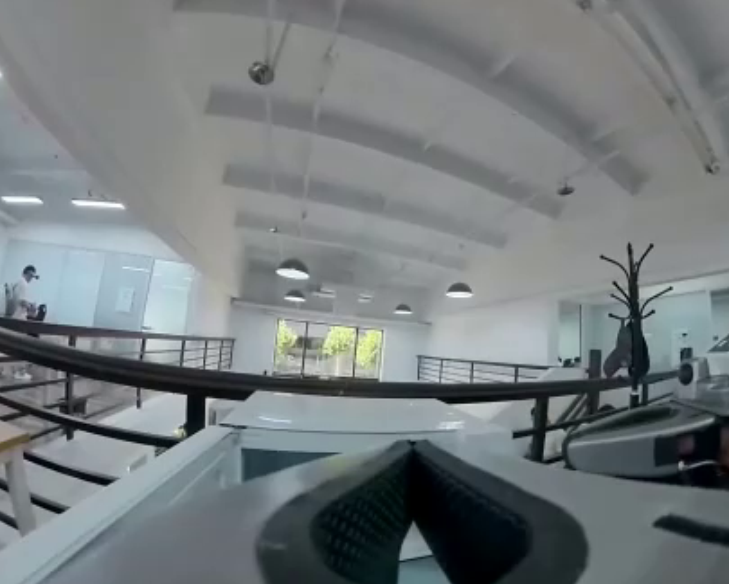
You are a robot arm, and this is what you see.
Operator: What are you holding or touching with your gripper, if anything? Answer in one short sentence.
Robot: I don't appear to be holding anything in my gripper.
Operator: Which is closer: point 200,487, point 625,228?
Robot: Point 200,487.
Operator: Please tell me the depth of point 362,303 as seen from the camera.
Robot: About 6.31 m.
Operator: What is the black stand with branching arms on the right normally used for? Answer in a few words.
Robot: Hanging coats and hats
Operator: please estimate depth for point 476,305
Robot: About 5.63 m.
Operator: distance from camera to the spot located at 351,419?
Robot: About 0.44 m.
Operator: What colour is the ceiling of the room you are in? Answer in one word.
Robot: White
